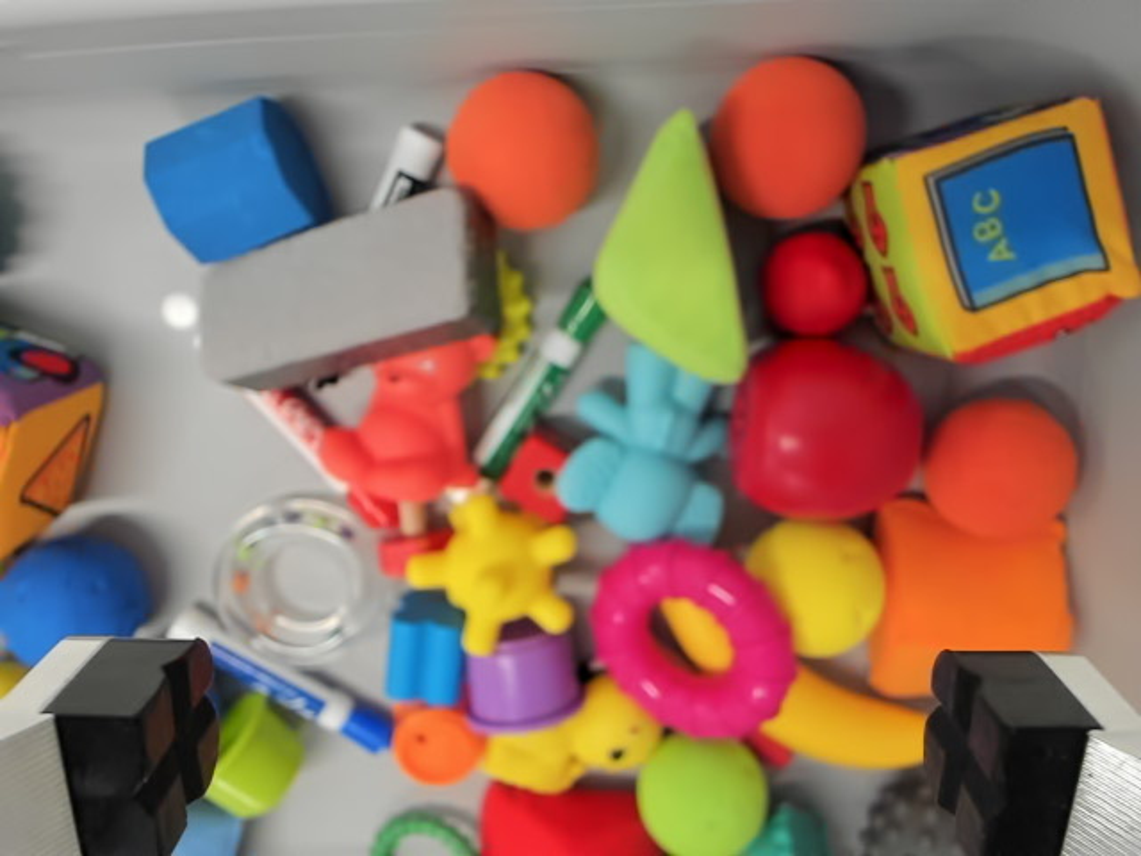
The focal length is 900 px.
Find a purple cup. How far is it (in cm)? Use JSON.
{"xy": [523, 678], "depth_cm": 40.3}
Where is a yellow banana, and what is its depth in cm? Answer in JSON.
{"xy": [838, 717], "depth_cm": 43.1}
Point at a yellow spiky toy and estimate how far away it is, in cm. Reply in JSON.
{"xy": [496, 567], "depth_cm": 38.7}
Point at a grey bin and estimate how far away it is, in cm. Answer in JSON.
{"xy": [107, 446], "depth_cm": 42.8}
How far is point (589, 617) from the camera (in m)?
0.417
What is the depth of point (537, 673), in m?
0.404
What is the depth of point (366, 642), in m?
0.446
